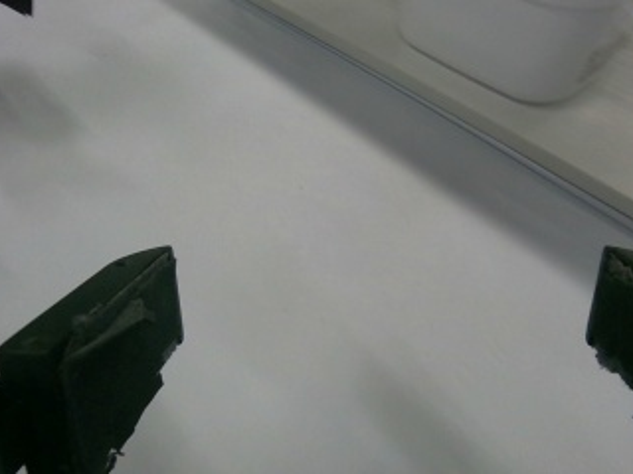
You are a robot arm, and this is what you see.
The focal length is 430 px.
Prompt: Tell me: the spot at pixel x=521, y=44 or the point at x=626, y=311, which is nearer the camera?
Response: The point at x=626, y=311

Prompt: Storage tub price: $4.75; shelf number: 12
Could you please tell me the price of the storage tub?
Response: It is $4.75.

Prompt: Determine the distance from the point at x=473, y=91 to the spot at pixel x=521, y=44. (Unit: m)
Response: About 0.04 m

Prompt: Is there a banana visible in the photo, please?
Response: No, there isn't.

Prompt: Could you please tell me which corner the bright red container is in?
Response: It's white, not red, and at the upper right.

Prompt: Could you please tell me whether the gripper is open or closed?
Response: The gripper is open.

